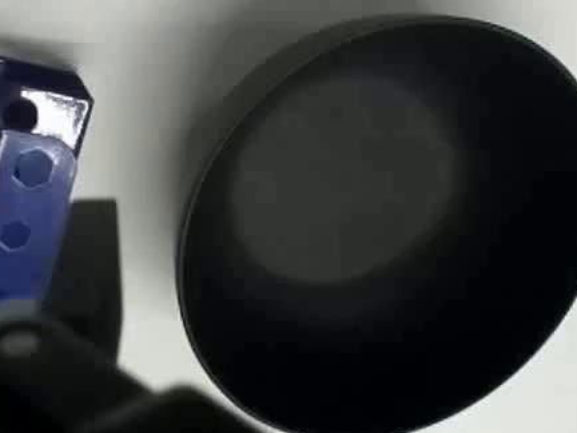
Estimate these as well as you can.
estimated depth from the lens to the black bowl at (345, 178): 353mm.
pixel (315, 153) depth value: 345mm.
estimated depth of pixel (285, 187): 345mm.
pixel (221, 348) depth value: 322mm.
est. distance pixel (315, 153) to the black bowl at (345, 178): 16mm.
